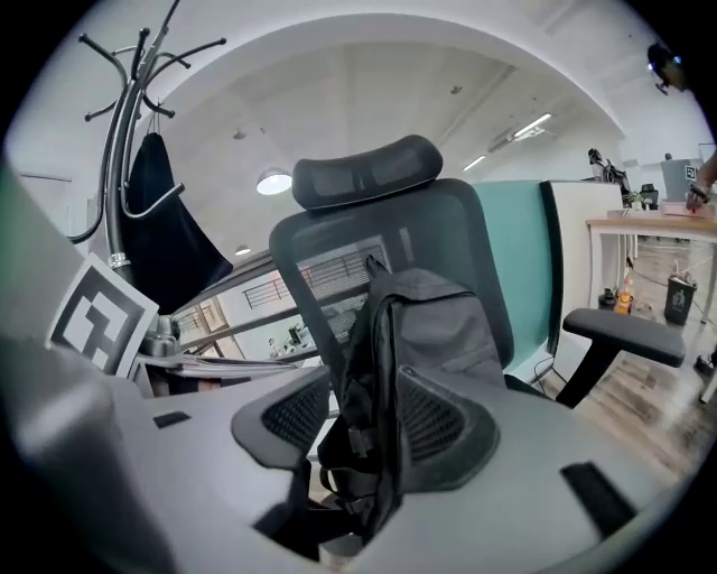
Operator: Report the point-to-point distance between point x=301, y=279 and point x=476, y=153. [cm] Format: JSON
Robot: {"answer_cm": 625.9}
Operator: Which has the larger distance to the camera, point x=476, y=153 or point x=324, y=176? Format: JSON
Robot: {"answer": "point x=476, y=153"}
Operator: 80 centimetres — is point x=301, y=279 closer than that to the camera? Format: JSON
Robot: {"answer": true}
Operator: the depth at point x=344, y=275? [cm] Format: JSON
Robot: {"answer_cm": 35.7}
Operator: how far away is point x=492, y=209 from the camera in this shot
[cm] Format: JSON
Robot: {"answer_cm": 45.5}
